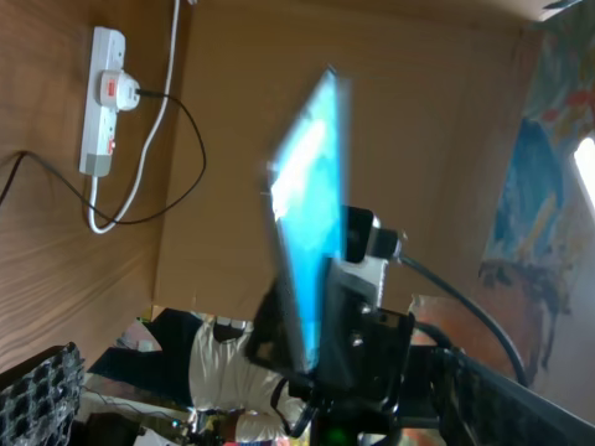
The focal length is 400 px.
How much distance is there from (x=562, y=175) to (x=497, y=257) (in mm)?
582

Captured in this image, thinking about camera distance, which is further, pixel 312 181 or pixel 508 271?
pixel 508 271

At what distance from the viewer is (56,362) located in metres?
0.083

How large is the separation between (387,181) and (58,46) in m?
0.705

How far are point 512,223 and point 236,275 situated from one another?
202.0 centimetres

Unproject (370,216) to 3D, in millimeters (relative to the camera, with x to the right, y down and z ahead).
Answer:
(51, -5, 295)

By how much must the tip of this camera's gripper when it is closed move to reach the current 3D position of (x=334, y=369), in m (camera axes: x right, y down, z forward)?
(0.029, 0.046, 0.126)

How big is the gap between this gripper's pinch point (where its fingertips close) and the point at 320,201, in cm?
11.1

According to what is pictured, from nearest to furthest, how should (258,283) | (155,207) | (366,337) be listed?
(366,337), (155,207), (258,283)

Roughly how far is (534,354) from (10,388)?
305.0 centimetres

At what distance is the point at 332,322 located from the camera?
0.215 meters

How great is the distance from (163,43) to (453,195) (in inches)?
27.80

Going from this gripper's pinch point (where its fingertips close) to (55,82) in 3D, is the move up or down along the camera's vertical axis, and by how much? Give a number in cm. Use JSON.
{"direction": "up", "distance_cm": 20.3}

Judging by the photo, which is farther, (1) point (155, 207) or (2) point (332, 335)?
(1) point (155, 207)

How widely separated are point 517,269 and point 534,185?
502mm

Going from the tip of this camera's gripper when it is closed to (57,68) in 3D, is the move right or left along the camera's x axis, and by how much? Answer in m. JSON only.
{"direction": "left", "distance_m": 0.276}

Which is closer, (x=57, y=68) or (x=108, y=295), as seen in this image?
(x=57, y=68)

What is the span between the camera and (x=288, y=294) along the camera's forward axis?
0.191 metres

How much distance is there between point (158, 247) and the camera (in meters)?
0.991

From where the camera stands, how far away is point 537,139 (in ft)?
8.117

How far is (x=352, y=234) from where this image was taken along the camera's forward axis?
0.293 m

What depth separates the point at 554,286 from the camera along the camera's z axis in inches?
99.04

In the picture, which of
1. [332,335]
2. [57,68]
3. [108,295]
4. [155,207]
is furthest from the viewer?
[155,207]

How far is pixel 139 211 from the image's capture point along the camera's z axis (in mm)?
812

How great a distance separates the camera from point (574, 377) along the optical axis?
259.7cm

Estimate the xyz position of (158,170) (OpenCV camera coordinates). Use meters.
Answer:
(-0.312, -0.118, 0.874)

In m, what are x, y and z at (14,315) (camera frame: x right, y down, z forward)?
(-0.347, 0.113, 0.460)
